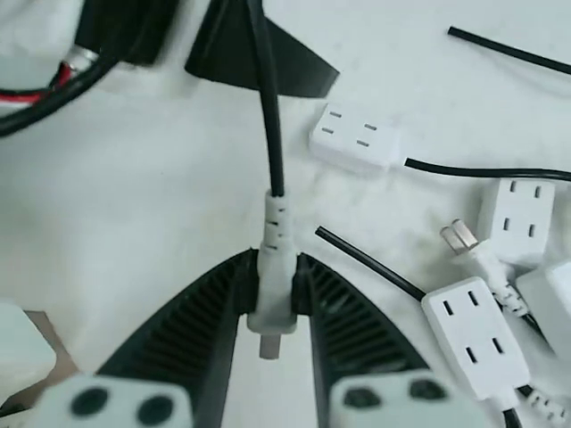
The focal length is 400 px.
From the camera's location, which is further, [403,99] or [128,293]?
[403,99]

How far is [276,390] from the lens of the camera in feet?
0.650

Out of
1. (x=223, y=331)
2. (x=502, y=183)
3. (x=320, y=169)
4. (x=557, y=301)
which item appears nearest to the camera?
(x=223, y=331)

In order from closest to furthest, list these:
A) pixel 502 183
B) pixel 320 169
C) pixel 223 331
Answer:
pixel 223 331, pixel 502 183, pixel 320 169

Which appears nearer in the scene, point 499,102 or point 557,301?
point 557,301

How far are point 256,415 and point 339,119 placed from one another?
167 millimetres

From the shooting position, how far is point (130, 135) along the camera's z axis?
0.258m

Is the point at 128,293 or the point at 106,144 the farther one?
the point at 106,144

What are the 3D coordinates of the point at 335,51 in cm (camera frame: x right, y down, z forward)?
(2.7, -11.3, 27.9)

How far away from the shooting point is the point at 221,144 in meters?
0.254

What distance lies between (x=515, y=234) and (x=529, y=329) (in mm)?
47

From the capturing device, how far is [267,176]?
0.806 feet

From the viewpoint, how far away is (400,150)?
246 millimetres

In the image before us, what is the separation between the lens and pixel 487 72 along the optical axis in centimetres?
26.3

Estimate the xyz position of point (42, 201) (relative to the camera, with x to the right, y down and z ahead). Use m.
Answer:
(-0.153, -0.008, 0.245)

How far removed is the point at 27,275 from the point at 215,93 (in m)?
0.158

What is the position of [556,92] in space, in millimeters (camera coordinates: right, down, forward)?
(164, -77, 254)

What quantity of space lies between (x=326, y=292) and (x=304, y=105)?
176 millimetres

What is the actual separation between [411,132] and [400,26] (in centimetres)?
8.8

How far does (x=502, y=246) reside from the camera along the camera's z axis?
7.93 inches

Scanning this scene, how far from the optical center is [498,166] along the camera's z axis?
0.777 feet

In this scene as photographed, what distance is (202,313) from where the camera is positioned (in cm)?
10.0

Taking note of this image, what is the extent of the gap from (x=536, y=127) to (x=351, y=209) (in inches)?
4.93
